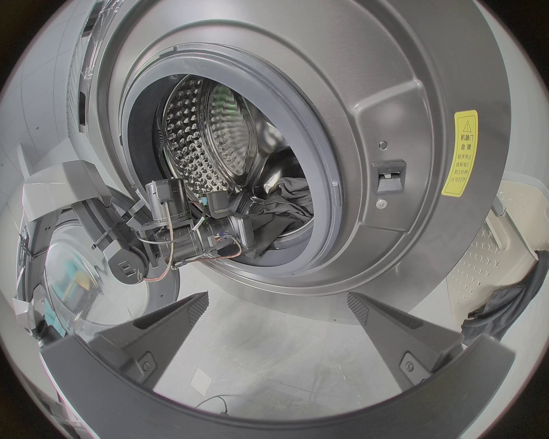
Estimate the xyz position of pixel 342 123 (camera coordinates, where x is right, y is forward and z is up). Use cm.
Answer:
(3.9, 7.1, 5.5)

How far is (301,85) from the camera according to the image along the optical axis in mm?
63

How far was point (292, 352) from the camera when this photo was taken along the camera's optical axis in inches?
14.03

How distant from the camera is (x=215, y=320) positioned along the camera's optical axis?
1.714 ft

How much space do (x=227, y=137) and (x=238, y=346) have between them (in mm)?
708

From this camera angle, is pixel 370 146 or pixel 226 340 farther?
pixel 226 340

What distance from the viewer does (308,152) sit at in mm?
86

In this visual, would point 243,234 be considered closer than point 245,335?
Yes

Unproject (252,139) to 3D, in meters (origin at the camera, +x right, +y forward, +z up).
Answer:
(-0.061, 0.377, 0.222)

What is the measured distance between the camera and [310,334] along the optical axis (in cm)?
38.2

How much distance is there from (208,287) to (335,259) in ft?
2.36

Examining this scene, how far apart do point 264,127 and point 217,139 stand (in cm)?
17.9

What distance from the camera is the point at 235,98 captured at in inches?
12.69

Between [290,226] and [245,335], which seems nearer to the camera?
[290,226]

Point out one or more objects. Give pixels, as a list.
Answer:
- small white square [200,381]

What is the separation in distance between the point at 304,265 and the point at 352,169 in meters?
0.14

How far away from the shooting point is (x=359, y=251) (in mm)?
138

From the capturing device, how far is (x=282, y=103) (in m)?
0.07
